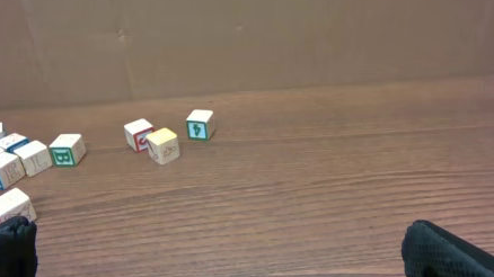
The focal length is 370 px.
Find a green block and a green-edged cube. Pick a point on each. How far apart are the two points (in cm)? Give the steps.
Green block: at (63, 157), depth ≈ 46.3 cm
Green-edged cube: at (201, 119), depth ≈ 49.0 cm
Offset across the image ≈ 17.9 cm
Depth offset = 49.0 - 46.3 = 2.7 cm
Straight-line distance = √(offset across the image² + depth offset²) = √(17.9² + 2.7²) = 18.1 cm
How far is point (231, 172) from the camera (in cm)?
42.8
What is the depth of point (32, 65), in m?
0.617
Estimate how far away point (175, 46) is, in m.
0.603
